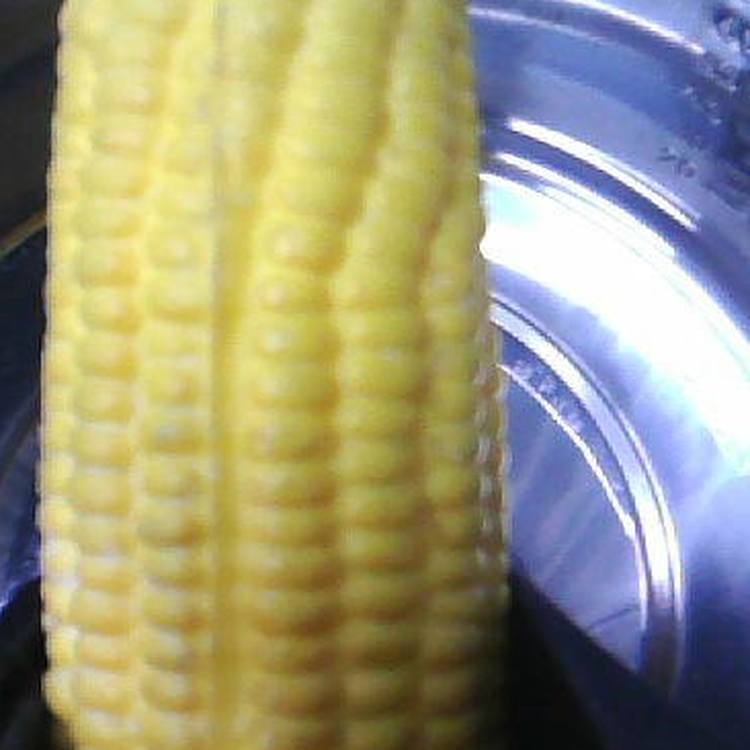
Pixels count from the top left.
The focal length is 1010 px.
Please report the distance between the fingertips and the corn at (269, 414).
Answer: roughly 4.4 cm
